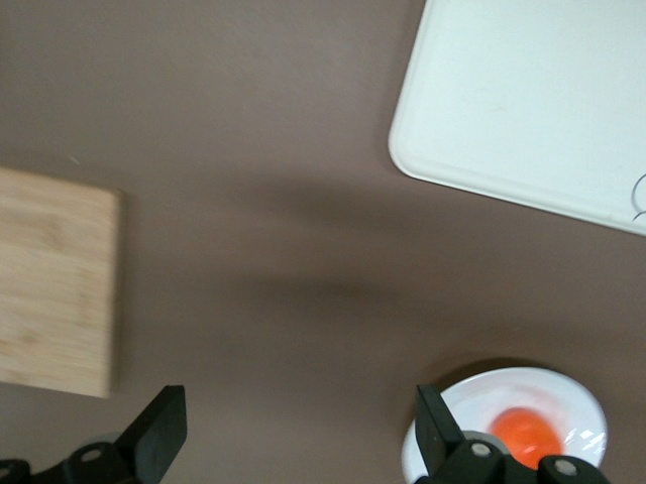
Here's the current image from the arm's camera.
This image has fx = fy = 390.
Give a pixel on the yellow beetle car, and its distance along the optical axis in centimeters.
I can't see the yellow beetle car here.
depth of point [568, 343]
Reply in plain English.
Point [568, 343] lies at roughly 43.8 centimetres from the camera.
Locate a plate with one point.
[577, 402]
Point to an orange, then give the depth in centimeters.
[525, 432], 42.8 centimetres
